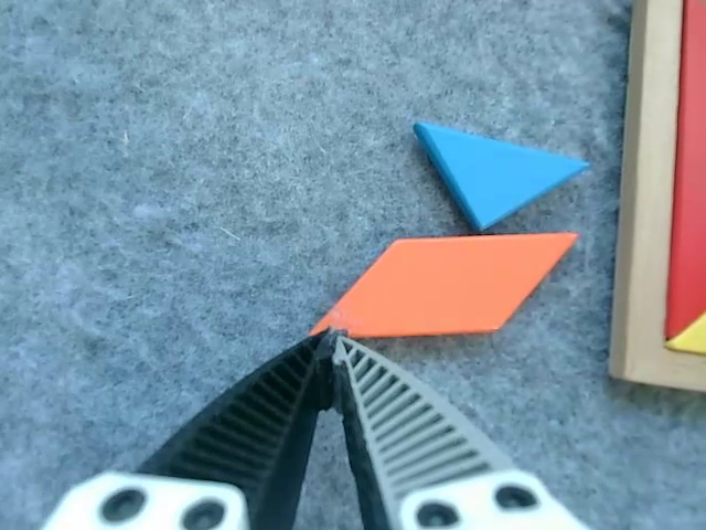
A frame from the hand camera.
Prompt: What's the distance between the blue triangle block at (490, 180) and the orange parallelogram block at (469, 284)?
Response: Around 2.8cm.

